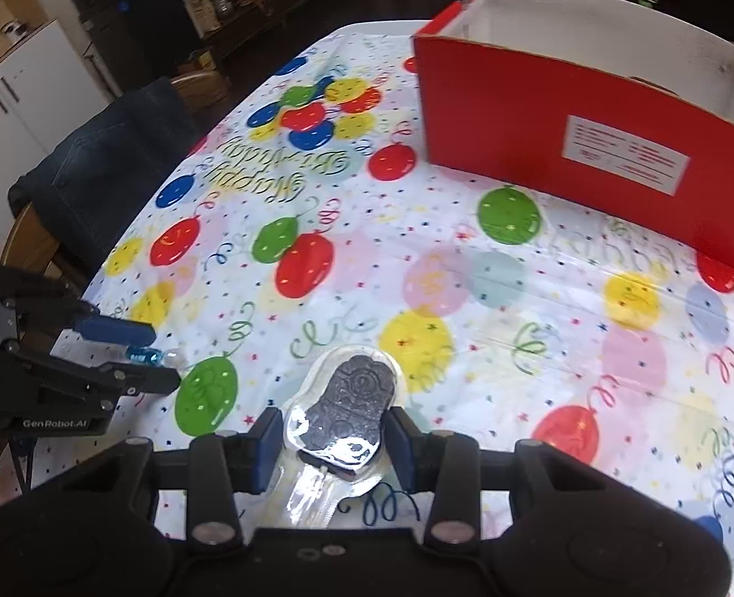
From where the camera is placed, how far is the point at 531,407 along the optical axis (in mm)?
191

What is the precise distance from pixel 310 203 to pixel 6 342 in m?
0.225

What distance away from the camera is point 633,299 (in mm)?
211

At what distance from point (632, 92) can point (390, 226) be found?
181 millimetres

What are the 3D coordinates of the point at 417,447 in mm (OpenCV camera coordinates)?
(13, 38, 99)

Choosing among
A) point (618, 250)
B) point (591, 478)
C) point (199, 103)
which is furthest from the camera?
point (199, 103)

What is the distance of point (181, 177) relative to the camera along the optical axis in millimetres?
363

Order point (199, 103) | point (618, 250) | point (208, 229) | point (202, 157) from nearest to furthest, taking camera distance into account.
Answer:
1. point (618, 250)
2. point (208, 229)
3. point (202, 157)
4. point (199, 103)

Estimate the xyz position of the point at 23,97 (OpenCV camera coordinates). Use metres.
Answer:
(-1.423, -0.894, 1.093)

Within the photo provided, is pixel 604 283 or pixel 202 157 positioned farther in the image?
pixel 202 157

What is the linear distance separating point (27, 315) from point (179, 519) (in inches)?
5.81

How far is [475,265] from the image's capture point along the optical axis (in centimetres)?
24.0

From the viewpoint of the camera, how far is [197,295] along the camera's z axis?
272 millimetres

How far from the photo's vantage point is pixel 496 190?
0.276 meters

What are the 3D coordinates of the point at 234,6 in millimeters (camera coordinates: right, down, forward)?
(-865, -2054, 2182)

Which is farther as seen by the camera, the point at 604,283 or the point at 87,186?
the point at 87,186

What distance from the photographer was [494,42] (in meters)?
0.361

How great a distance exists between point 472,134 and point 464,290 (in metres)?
0.111

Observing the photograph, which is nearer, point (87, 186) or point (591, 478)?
point (591, 478)

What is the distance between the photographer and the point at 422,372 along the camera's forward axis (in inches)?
8.41

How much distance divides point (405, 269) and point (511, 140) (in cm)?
11.4

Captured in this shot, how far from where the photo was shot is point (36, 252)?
39.6cm

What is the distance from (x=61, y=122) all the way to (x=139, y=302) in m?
1.765
